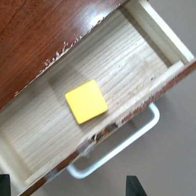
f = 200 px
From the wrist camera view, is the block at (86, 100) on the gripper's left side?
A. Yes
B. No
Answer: B. No
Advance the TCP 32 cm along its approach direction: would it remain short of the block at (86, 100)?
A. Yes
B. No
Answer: B. No
